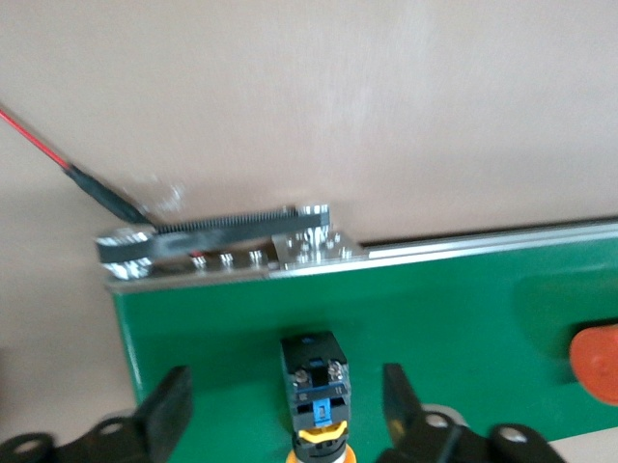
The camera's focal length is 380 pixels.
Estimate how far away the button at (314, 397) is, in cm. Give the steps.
Physical span ≈ 3.1 cm
Edges: (288, 399), (351, 396)
Span in pixels = √((351 - 288)² + (399 - 396)²) = 63 px
Distance from the camera = focal length · physical span / span in pixels = 380 · 3.1 / 63 = 18.7 cm
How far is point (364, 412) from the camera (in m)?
0.23
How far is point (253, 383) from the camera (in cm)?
20.9
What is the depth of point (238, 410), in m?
0.21
